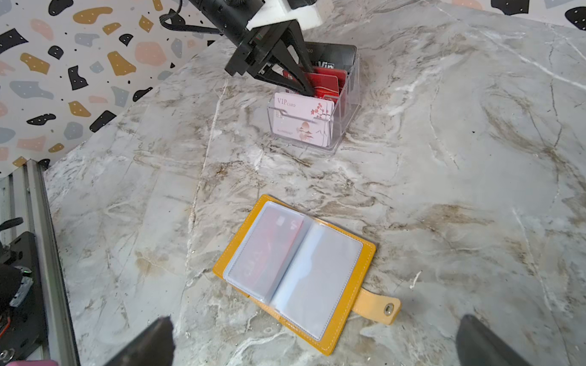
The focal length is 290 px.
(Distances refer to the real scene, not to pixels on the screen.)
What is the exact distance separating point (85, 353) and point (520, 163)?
512mm

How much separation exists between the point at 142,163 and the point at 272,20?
1.115 ft

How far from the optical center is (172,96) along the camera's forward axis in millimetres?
583

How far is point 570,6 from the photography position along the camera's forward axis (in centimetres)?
35.3

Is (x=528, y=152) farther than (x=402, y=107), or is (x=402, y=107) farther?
(x=402, y=107)

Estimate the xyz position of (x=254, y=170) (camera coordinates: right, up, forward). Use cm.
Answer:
(-5.1, 1.7, 40.5)

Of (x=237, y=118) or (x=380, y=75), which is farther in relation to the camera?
(x=237, y=118)

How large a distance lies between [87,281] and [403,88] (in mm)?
488

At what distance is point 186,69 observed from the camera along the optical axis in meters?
0.624

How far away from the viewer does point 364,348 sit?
25.3 cm

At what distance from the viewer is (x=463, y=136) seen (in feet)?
1.059

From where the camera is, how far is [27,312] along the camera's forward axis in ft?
1.300

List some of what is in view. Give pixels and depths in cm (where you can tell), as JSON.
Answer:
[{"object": "red card", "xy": [266, 247], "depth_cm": 32.3}, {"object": "clear stand", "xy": [311, 127]}, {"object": "card holder", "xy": [324, 273], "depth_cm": 29.0}]

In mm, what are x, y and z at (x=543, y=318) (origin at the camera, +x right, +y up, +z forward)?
(200, -101, 218)

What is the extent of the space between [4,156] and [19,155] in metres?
0.020

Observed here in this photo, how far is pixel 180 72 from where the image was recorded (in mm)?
626

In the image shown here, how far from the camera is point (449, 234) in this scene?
10.79 inches

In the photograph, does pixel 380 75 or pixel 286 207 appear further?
pixel 380 75
